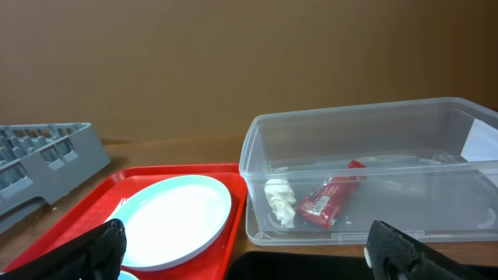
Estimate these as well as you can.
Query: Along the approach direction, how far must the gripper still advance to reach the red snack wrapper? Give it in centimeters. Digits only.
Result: 15.7
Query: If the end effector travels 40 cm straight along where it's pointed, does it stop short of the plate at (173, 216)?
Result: Nope
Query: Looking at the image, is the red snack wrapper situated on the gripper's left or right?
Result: right
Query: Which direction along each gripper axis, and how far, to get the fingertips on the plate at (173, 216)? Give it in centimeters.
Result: 11.2 to the left, 19.5 down, 22.7 forward
